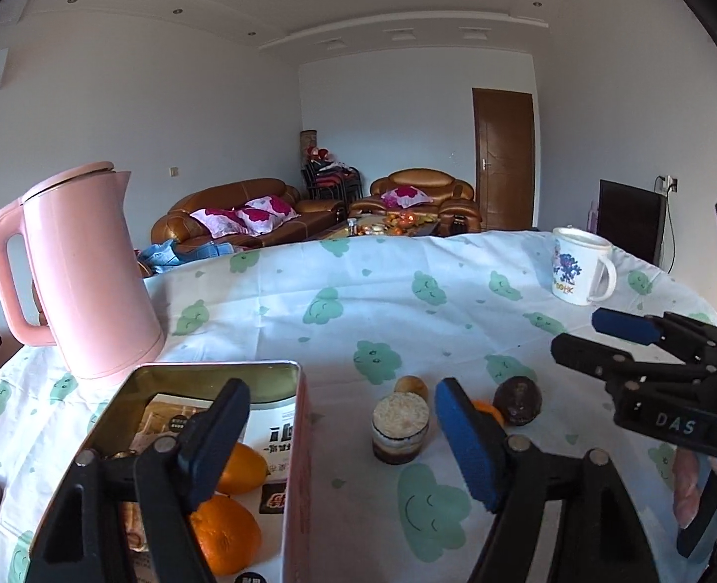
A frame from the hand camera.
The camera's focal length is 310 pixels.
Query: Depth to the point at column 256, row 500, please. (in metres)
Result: 0.146
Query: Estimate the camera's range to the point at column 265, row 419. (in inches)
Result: 8.3
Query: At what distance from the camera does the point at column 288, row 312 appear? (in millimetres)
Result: 372
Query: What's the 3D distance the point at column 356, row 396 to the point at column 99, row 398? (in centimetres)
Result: 26.8
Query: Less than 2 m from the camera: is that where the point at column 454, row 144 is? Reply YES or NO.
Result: NO
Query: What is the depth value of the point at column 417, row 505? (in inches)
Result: 5.7
